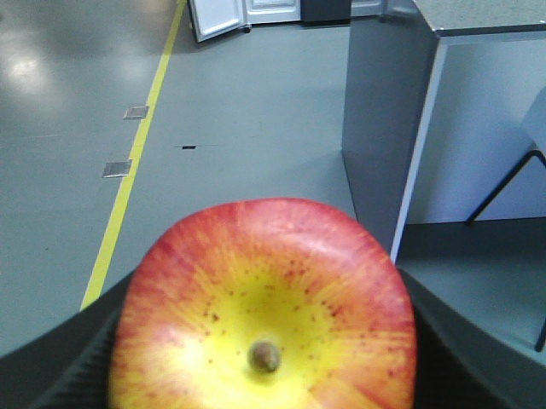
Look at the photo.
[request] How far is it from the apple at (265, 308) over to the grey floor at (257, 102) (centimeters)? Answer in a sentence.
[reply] A straight line from the apple at (265, 308) to the grey floor at (257, 102) would be 223.2 cm long.
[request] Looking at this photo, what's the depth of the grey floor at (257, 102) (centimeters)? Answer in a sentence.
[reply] Looking through the camera, the grey floor at (257, 102) is about 226.2 cm away.
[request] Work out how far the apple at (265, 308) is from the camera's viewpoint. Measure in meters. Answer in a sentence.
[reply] The distance between the lens and the apple at (265, 308) is 0.088 m.
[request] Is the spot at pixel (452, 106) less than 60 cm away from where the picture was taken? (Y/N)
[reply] N
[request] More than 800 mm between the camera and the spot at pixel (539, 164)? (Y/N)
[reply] Y
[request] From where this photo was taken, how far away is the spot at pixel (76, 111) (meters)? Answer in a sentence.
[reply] From where the picture was taken, the spot at pixel (76, 111) is about 2.328 m away.
